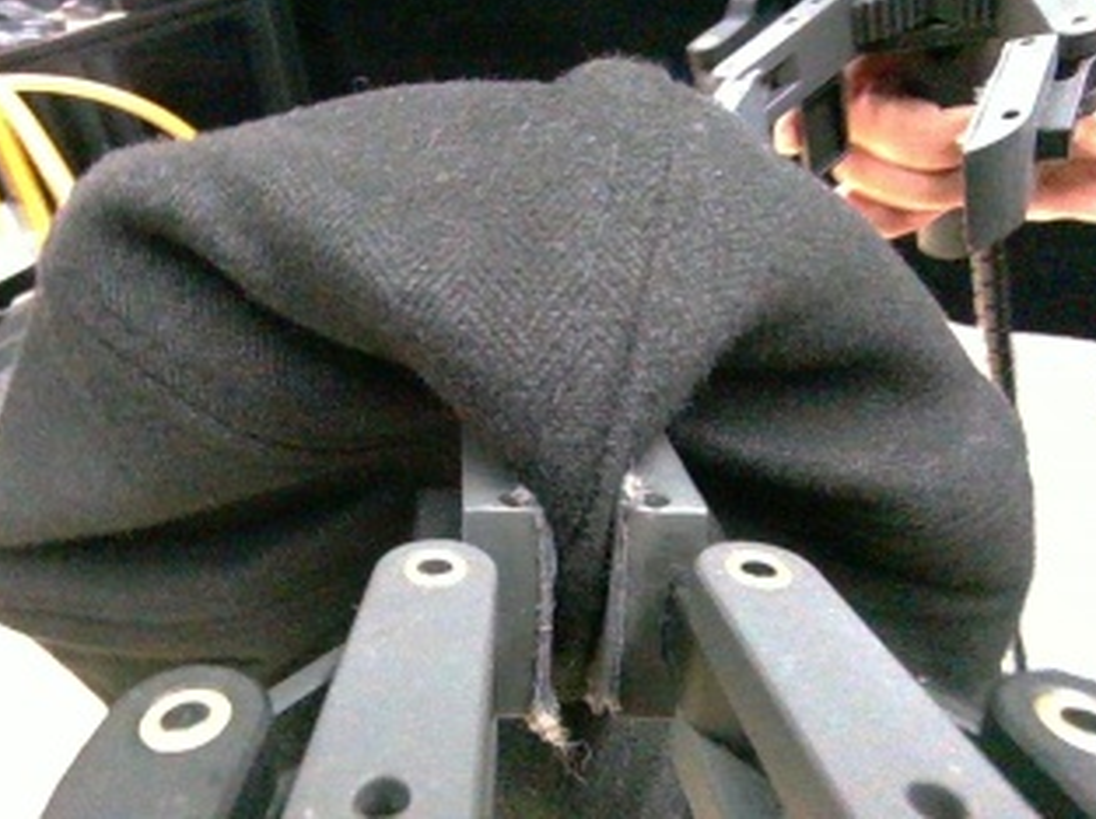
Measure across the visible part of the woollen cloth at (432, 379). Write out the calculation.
Actual size ≈ 13.7 cm
Opposite edges: (17, 376), (987, 384)
Apparent size = √((987 − 17)² + (384 − 376)²) = 970 px
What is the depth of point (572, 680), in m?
0.091
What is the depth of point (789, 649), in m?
0.062
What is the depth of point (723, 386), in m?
0.102
